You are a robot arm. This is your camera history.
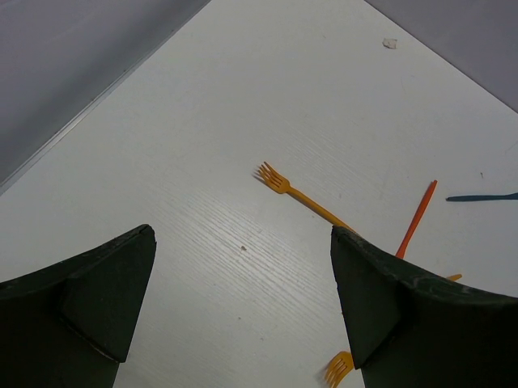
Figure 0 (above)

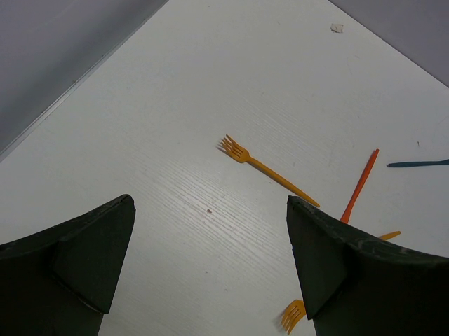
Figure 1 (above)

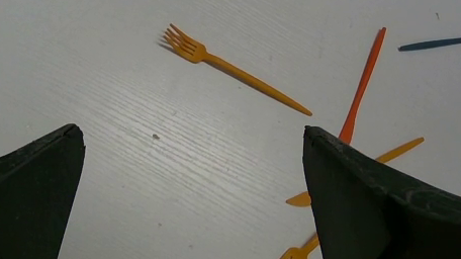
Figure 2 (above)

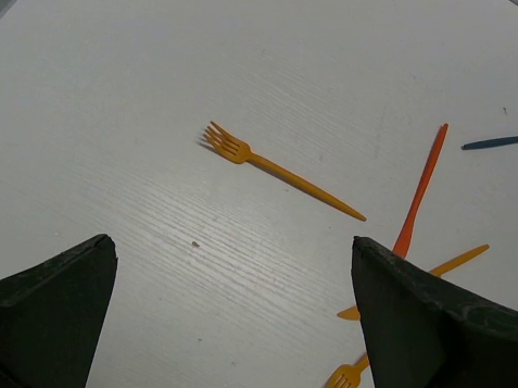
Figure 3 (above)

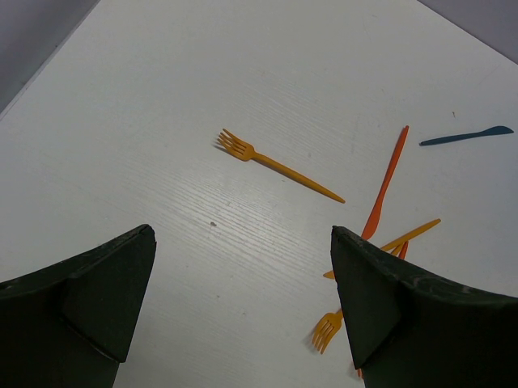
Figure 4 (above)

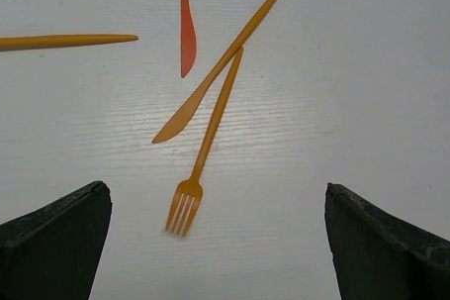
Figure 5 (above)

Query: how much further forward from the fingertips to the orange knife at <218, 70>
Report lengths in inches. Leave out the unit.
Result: 7.7
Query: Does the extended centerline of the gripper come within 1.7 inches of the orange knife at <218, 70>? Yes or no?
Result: No.
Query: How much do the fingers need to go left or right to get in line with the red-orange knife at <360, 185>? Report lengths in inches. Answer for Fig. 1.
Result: 9.1 right
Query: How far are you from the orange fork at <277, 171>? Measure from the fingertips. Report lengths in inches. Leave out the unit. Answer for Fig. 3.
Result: 10.4
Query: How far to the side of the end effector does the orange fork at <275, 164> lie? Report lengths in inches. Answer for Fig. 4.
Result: 1.2 right
